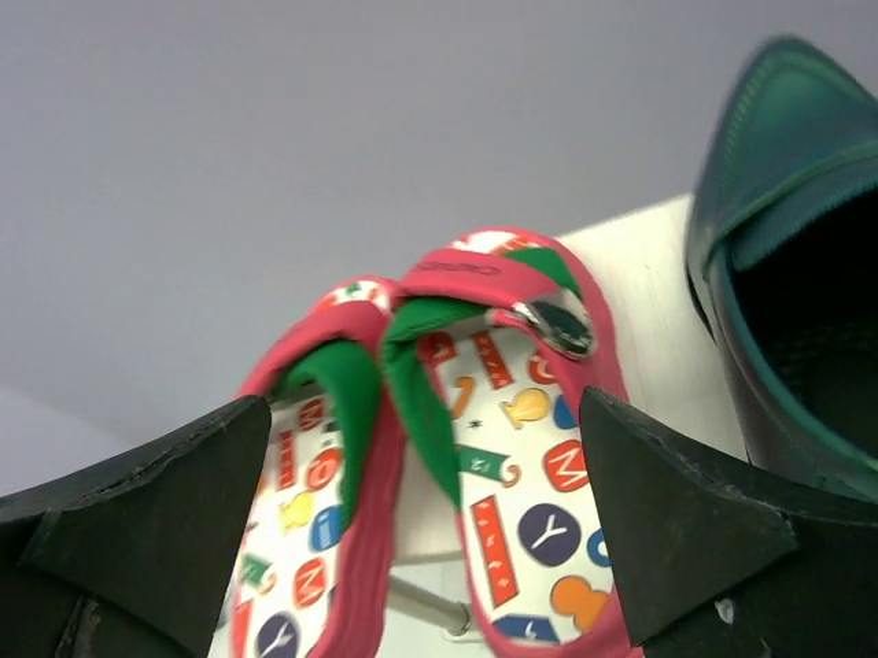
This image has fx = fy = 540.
With respect to the fingers, the teal loafers at (782, 274) is located on the right.
The remaining forward travel before the fingers are even with the red flip-flops at (530, 507) is 6 millimetres.
Compared with the fingertips, the red flip-flops at (530, 507) sits off to the side by 42 millimetres right.
